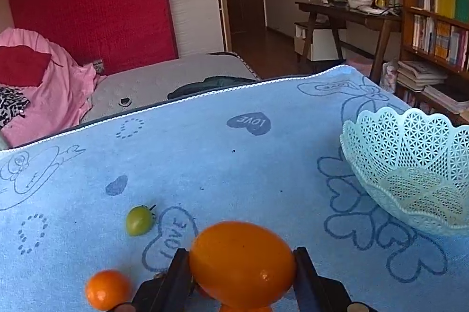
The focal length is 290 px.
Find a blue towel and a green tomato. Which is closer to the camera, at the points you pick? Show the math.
Blue towel: at (253, 153), depth: about 37.3 cm
Green tomato: at (140, 220), depth: about 27.4 cm
Comparison: 27.4 < 37.3
Answer: green tomato
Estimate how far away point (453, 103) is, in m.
1.229
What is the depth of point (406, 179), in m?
0.296
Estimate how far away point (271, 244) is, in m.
0.110
